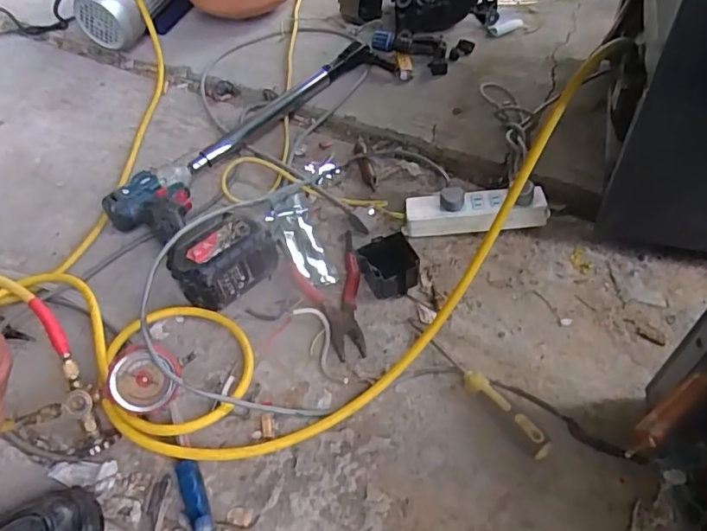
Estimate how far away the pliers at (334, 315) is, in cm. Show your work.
Opposite edges: (349, 230), (343, 362)
Real size across the line of sight ~ 16.7 cm
Size in pixels = sqrt((349 - 343)**2 + (362 - 230)**2) = 132 px
Focal length ~ 540 px
Depth = focal length * real size / size in pixels = 540 * 16.7 / 132 = 68.3 cm
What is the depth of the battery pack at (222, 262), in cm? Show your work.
Opposite edges: (179, 288), (265, 227)
Real size across the line of sight ~ 13.5 cm
Size in pixels = sqrt((265 - 179)**2 + (288 - 227)**2) = 105 px
Depth = focal length * real size / size in pixels = 540 * 13.5 / 105 = 69.4 cm
